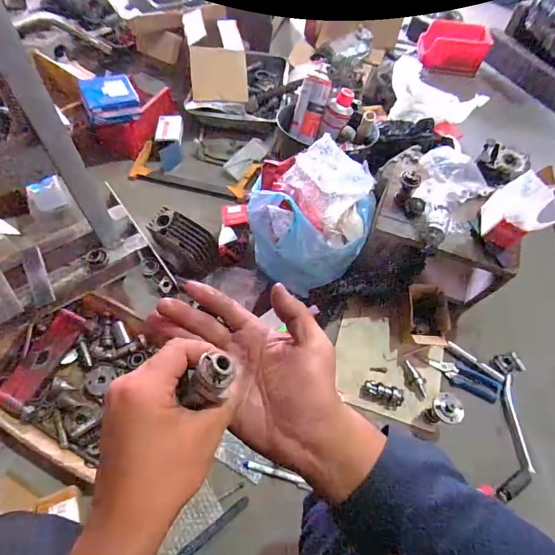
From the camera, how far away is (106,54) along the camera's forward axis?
137.0cm

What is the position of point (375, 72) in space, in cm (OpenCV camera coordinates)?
(33.5, -69.7, 127.4)

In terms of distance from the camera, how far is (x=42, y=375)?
2.355 feet

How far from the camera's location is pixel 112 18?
4.709 feet

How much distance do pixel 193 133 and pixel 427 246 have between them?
0.793 metres

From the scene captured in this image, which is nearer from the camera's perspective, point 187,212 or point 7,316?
point 7,316

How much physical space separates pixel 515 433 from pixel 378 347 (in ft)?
1.000

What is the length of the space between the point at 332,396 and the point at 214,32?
1222mm

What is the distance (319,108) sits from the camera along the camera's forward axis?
889mm

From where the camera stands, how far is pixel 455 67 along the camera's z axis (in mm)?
1421

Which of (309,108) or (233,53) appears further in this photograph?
(233,53)

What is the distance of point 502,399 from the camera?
76.9cm

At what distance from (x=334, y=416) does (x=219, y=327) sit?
0.414ft

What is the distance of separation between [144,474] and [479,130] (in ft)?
6.188

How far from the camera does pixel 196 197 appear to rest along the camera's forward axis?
109.4 cm

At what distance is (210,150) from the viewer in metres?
1.174

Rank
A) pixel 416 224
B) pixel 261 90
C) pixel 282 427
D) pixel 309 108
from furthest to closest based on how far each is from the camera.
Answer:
1. pixel 261 90
2. pixel 309 108
3. pixel 416 224
4. pixel 282 427

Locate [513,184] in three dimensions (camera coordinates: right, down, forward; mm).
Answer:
(381, -150, 604)

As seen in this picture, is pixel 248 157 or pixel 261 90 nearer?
pixel 248 157

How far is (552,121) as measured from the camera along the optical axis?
1.406m

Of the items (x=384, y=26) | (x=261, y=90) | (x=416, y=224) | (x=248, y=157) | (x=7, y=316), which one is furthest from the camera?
(x=384, y=26)

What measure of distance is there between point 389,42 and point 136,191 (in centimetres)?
115.2

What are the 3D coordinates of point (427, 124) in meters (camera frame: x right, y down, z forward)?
(0.408, -0.414, 1.015)
